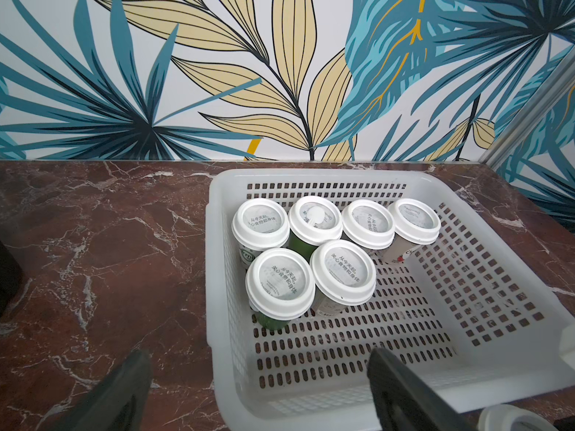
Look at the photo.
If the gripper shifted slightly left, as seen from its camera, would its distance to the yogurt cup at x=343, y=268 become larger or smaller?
larger

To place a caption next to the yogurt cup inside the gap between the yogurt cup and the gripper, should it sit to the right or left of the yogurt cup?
left

